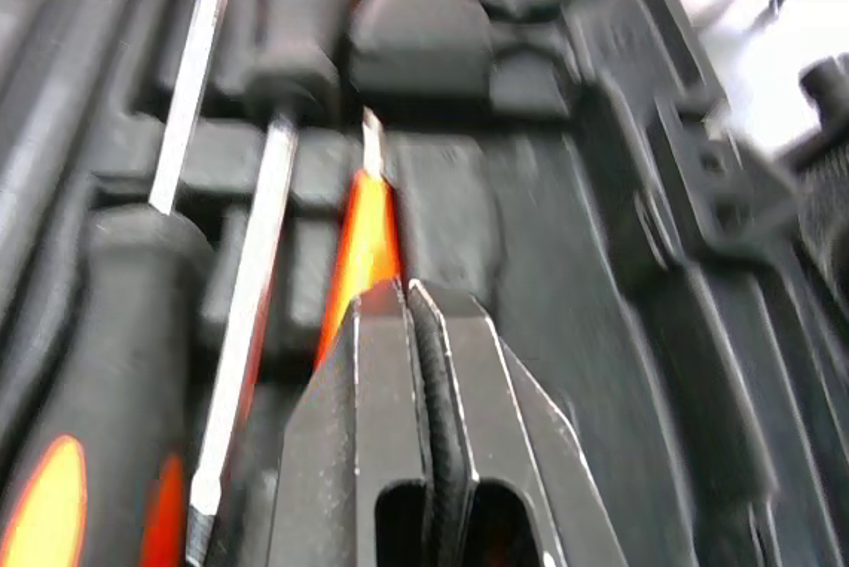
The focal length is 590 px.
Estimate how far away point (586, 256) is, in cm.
13.3
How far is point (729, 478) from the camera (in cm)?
10.3
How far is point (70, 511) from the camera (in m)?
0.076
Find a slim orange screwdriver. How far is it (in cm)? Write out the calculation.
Position in the image: (366, 223)
Endpoints: (341, 237), (399, 249)
Size in the image = √((399 - 341)² + (249 - 237)²) = 59 px
Actual size ≈ 1.2 cm
Distance = focal length · actual size / size in the image = 590 · 1.2 / 59 = 12.0 cm
